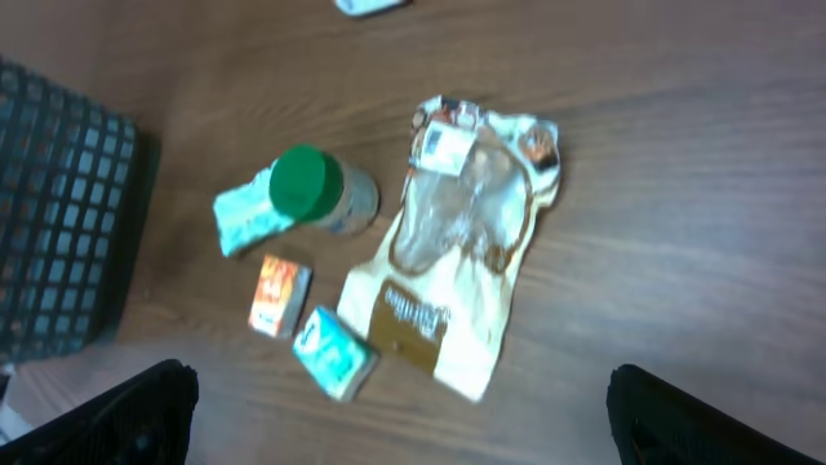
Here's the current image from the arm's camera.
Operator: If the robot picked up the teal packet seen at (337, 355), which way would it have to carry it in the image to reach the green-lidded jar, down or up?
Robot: up
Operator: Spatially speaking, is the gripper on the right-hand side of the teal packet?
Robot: yes
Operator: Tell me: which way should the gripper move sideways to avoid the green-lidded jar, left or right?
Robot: right
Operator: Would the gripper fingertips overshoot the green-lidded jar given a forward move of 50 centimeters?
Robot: yes
